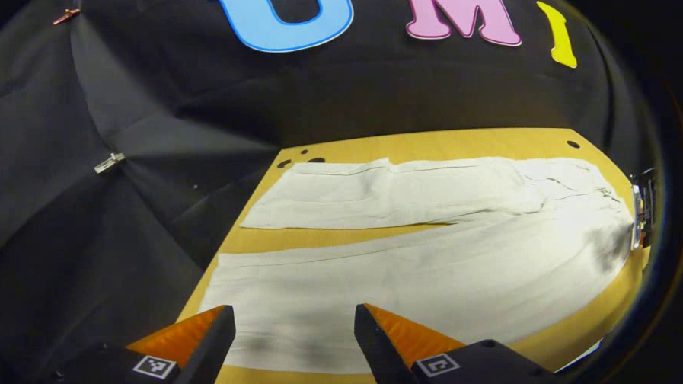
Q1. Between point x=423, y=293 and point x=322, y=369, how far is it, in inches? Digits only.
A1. 6.3

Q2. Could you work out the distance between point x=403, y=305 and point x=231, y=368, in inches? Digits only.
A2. 9.1

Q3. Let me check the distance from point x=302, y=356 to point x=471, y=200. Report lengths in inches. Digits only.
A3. 15.2

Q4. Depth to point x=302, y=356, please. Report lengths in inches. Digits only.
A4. 8.4

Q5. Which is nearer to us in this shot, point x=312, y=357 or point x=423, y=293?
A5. point x=312, y=357

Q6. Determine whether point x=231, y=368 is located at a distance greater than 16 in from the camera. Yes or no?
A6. no

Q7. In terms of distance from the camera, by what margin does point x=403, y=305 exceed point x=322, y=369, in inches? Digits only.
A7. 2.7

